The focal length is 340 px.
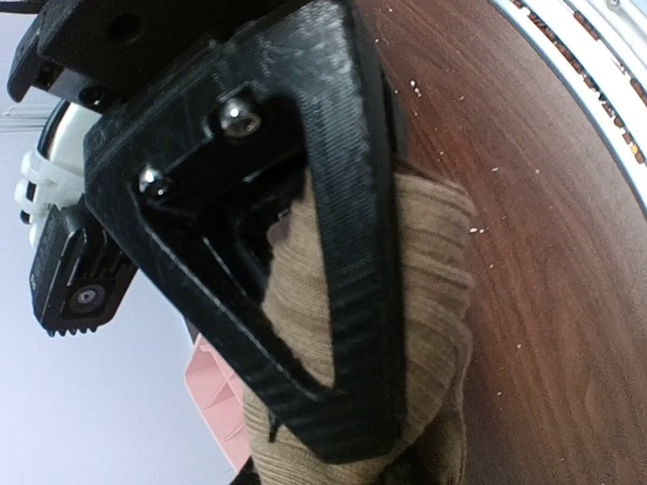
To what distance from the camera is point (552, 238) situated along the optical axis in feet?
0.709

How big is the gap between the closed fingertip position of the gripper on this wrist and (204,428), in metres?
0.632

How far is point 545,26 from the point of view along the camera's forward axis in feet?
0.613

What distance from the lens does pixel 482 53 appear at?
226 millimetres

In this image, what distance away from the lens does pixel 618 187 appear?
178mm

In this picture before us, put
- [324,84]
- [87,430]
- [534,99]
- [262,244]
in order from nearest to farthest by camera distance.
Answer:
[324,84] < [262,244] < [534,99] < [87,430]

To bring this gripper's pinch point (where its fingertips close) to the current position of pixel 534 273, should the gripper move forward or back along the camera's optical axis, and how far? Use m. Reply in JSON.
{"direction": "forward", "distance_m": 0.136}

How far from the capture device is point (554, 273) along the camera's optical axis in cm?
21.8

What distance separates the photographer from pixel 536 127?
211mm

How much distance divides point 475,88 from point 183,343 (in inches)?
26.26

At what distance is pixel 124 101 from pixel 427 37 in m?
0.283

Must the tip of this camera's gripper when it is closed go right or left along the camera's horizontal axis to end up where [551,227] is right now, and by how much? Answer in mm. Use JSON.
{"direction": "right", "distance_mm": 160}

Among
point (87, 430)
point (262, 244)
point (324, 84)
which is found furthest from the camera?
point (87, 430)

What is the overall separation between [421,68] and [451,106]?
4.7 cm

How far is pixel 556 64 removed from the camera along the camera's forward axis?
7.45 inches

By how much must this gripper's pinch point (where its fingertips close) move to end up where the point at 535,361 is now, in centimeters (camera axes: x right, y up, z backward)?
(16.2, -3.4, -13.9)

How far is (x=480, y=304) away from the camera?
261 mm

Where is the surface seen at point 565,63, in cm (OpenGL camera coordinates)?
(17.3, 14.0, -18.5)

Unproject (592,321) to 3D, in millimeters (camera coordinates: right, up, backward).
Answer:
(194, -51, -199)

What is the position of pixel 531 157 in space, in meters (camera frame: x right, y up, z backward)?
(0.148, 0.071, -0.218)

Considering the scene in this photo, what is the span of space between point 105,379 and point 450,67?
0.701 m

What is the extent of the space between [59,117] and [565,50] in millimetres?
299

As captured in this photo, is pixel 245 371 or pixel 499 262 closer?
pixel 245 371

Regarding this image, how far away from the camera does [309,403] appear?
0.183ft

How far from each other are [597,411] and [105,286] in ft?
1.086

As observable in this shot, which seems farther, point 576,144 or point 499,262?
point 499,262

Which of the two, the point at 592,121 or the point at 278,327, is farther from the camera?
the point at 592,121
